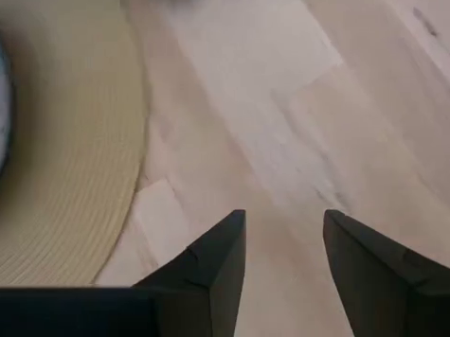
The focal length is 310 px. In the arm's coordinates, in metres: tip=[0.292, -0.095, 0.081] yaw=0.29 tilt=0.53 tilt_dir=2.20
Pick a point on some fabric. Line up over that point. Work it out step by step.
Fabric: pixel (38, 239)
Where the gripper would land: (299, 217)
Error right in the picture ≈ -0.188 m
Error up in the picture ≈ -0.017 m
Picture right, in the arm's axes = (cos(yaw), sin(yaw)) = (cos(0.29), sin(0.29)) = (0.958, 0.286)
Picture up, in the arm's axes = (-sin(yaw), cos(yaw)) = (-0.286, 0.958)
Move = error right · picture right + error up · picture up = -0.188 · (0.958, 0.286) + (-0.017) · (-0.286, 0.958) = (-0.175, -0.070) m
Goal = tip + move = (0.292, -0.095) + (-0.175, -0.070) = (0.117, -0.165) m
Distance to move = √((-0.175)² + (-0.070)²) = 0.188 m
Lined up before the move (within 0.02 m)? 0.188 ≥ 0.02, so no
